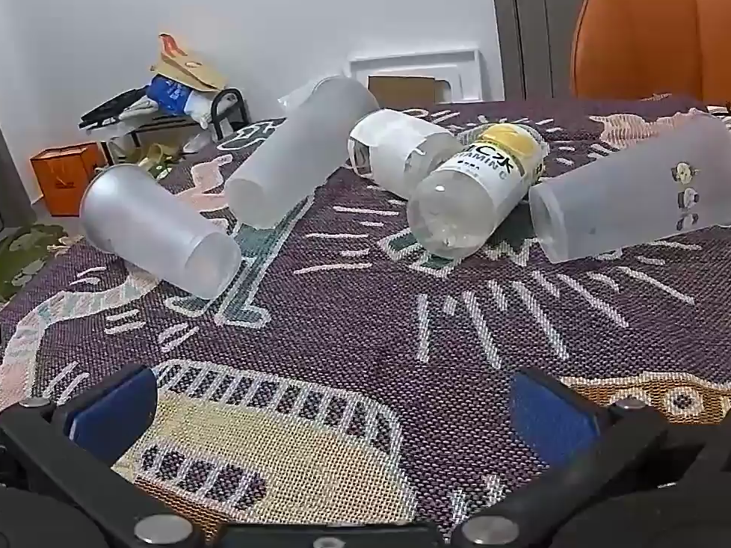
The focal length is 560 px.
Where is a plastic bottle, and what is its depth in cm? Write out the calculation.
Position in the image: (456, 209)
Endpoints: (447, 161), (508, 214)
Span in the image = sqrt((508 - 447)**2 + (214 - 161)**2) = 81 px
Physical span ~ 5.7 cm
Depth = focal length * physical span / span in the image = 560 * 5.7 / 81 = 39.4 cm
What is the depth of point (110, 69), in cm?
225.7
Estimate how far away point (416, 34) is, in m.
1.793
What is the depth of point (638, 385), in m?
0.251
